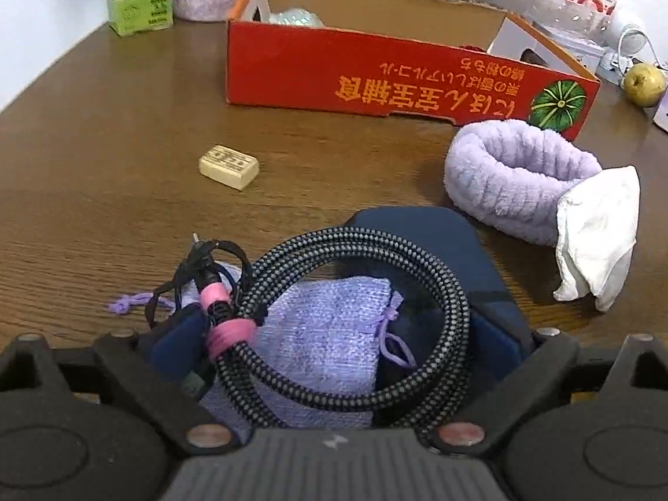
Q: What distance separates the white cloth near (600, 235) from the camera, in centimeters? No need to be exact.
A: 19
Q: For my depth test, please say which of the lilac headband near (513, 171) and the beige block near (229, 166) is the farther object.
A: beige block
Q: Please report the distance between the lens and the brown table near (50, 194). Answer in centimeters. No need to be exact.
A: 23
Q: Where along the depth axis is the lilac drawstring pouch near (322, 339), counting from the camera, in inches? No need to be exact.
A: 6
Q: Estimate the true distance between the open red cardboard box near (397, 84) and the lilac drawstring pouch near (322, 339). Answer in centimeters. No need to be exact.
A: 23
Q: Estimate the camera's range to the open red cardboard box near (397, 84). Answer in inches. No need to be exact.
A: 13
